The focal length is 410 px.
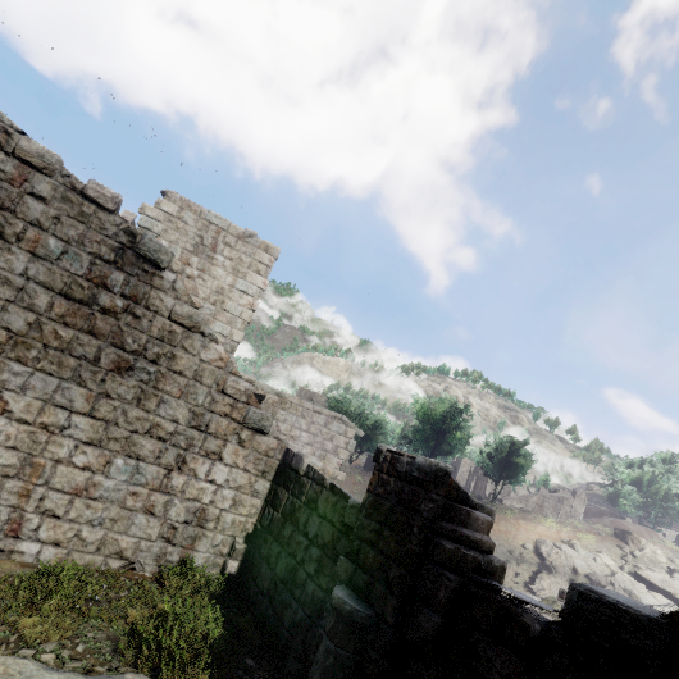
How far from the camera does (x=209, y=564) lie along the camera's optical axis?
834 centimetres

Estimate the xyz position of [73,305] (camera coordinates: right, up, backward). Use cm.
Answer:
(-506, 62, -757)

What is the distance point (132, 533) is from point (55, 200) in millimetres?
6596

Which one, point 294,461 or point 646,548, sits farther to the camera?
point 646,548

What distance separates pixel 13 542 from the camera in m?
6.79

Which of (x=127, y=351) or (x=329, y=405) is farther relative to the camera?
(x=329, y=405)

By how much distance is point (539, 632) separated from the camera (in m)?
3.83

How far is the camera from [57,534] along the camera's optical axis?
23.3ft

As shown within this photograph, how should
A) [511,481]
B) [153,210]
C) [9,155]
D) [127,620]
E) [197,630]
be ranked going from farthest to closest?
[511,481] → [153,210] → [9,155] → [127,620] → [197,630]

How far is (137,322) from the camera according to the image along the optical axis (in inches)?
320

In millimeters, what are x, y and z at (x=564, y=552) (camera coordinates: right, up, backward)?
(23577, -22664, -43100)

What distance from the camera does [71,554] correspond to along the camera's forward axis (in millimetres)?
7203

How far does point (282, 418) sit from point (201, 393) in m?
6.80

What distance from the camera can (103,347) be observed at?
7.76 meters

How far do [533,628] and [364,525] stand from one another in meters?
2.47

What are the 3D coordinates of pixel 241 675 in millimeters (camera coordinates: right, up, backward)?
(-1455, -4970, -5646)

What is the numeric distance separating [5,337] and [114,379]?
1.89m

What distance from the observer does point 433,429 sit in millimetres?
50705

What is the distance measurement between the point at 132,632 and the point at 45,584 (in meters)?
1.67

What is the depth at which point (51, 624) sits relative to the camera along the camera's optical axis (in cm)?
528

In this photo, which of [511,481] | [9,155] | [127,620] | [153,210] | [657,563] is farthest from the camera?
[511,481]

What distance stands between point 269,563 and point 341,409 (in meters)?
49.7

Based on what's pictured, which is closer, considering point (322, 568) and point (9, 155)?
point (322, 568)
